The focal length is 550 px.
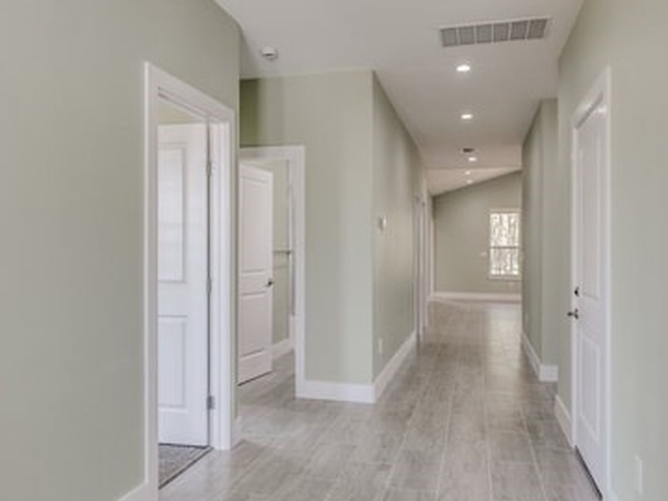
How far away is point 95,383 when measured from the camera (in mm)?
2338

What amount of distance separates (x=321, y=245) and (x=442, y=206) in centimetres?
1050

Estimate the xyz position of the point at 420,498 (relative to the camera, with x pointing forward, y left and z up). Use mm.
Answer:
(2793, -455, -1298)

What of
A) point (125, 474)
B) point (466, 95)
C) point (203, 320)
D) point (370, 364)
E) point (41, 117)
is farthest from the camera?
point (466, 95)

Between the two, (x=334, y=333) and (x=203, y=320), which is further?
(x=334, y=333)

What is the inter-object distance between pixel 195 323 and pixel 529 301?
476 cm

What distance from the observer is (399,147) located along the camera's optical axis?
6.43 meters

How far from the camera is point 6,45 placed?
1.95 meters

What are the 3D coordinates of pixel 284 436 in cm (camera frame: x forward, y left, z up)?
(380, 34, -131)

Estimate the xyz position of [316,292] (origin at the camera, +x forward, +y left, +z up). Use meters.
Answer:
(4.81, 0.14, -0.38)

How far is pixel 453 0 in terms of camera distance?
337 cm

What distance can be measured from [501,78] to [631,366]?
132 inches

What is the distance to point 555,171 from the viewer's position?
5253 mm

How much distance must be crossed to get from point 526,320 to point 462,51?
14.1 ft

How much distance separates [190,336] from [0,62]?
2016 mm

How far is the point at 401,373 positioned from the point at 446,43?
3272mm

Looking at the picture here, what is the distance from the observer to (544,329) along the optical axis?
540cm

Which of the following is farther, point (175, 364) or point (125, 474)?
point (175, 364)

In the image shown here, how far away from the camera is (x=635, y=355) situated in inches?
85.8

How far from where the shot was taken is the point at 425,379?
5528 mm

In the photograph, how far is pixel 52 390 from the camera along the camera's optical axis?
2109mm

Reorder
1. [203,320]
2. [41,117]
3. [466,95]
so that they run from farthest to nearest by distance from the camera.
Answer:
[466,95] → [203,320] → [41,117]
